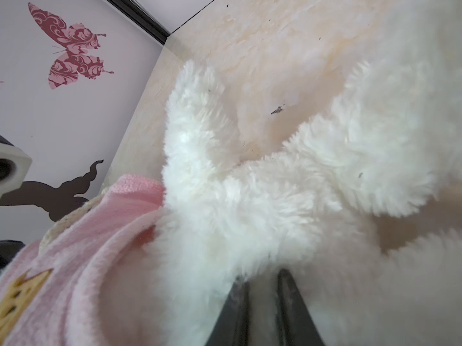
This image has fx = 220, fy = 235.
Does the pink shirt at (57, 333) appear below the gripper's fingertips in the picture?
Yes.
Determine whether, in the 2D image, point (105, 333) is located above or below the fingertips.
Point (105, 333) appears below the fingertips in the 2D image.
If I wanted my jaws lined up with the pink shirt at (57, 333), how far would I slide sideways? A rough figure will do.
Roughly 3 in to the left for the pink shirt at (57, 333).
